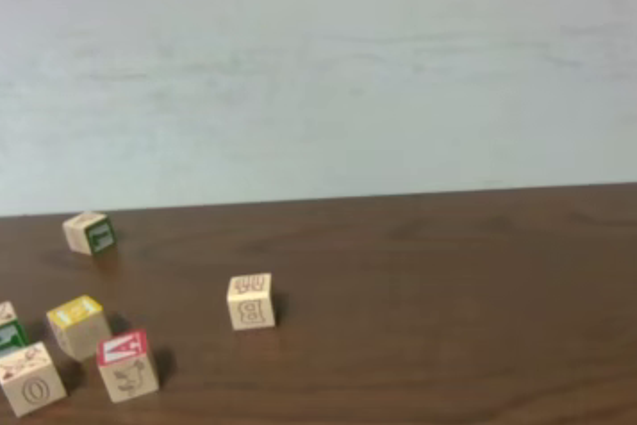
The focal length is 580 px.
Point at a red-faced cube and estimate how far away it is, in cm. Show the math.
Pixel: (127, 366)
Edge pixels: (119, 337), (134, 397)
Size in pixels = sqrt((134 - 119)**2 + (397 - 337)**2) = 62 px
True size ~ 4.0 cm
Depth = focal length * true size / size in pixels = 580 * 4.0 / 62 = 37.4 cm
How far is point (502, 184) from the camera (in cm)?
60.2
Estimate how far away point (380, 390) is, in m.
0.36
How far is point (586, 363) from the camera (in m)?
0.36
